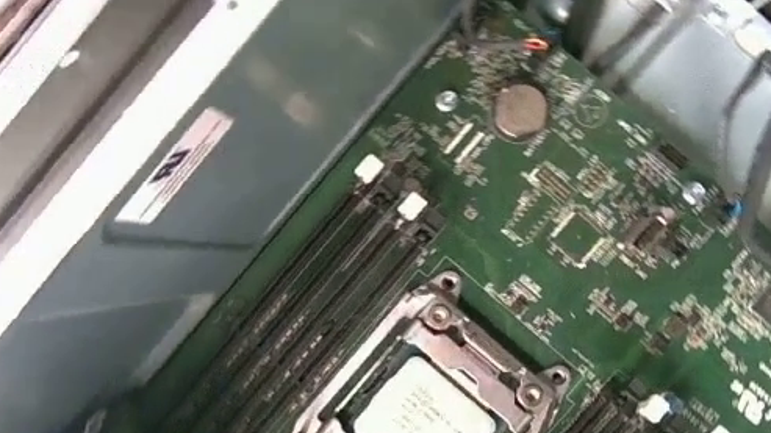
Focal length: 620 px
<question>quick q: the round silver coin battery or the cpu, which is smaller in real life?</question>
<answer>The round silver coin battery.</answer>
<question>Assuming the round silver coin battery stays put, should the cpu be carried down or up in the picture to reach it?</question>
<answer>Up.</answer>
